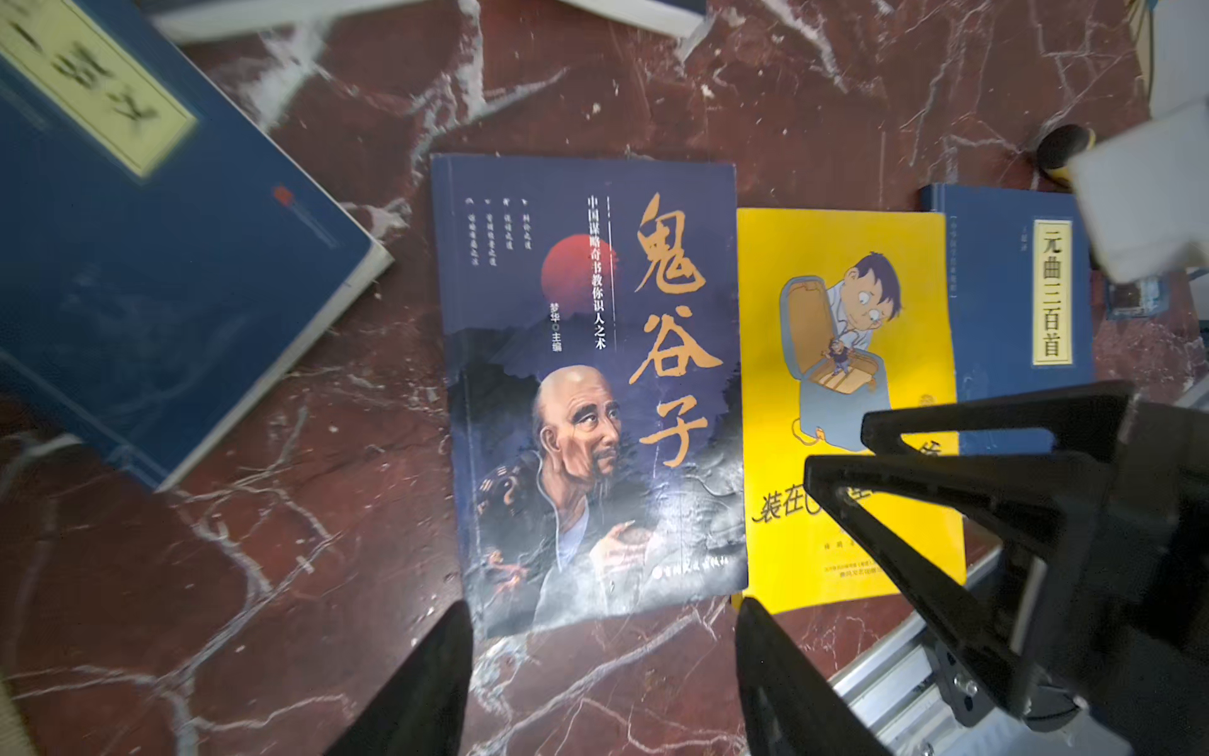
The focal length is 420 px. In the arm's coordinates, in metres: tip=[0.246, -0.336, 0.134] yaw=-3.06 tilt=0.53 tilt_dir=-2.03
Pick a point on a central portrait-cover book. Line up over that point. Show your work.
Central portrait-cover book: at (589, 394)
Going straight down, the gripper lands at: (535, 482)
Gap right in the image ≈ 0.027 m
Gap up in the image ≈ 0.039 m
Image right, in the arm's axes = (cos(yaw), sin(yaw)) = (cos(-3.06), sin(-3.06)) = (-0.997, -0.082)
Image up, in the arm's axes = (-sin(yaw), cos(yaw)) = (0.082, -0.997)
Move = gap right × image right + gap up × image up = 0.027 × (-0.997, -0.082) + 0.039 × (0.082, -0.997) = (-0.024, -0.041) m
New position = tip + move = (0.246, -0.336) + (-0.024, -0.041) = (0.222, -0.377) m
Distance to move = √((-0.024)² + (-0.041)²) = 0.048 m
Already lined up (within 0.02 m)? 0.048 ≥ 0.02, so no
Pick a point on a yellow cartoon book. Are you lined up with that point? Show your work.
Yellow cartoon book: at (844, 367)
Going straight down, the gripper lands at: (535, 482)
Gap right in the image ≈ 0.183 m
Gap up in the image ≈ 0.051 m
Image right, in the arm's axes = (cos(yaw), sin(yaw)) = (cos(-3.06), sin(-3.06)) = (-0.997, -0.082)
Image up, in the arm's axes = (-sin(yaw), cos(yaw)) = (0.082, -0.997)
Move = gap right × image right + gap up × image up = 0.183 × (-0.997, -0.082) + 0.051 × (0.082, -0.997) = (-0.178, -0.066) m
New position = tip + move = (0.246, -0.336) + (-0.178, -0.066) = (0.068, -0.402) m
Distance to move = √((-0.178)² + (-0.066)²) = 0.190 m
Lined up (within 0.02 m)? 0.190 ≥ 0.02, so no
